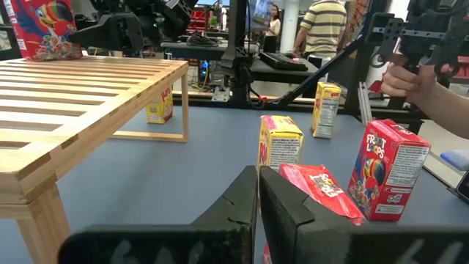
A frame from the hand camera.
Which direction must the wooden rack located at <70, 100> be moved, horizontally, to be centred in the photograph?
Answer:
right
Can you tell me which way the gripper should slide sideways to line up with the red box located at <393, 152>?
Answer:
right
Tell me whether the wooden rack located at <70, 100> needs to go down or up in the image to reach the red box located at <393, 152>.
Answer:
down
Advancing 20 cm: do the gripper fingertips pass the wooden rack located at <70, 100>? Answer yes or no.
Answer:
yes
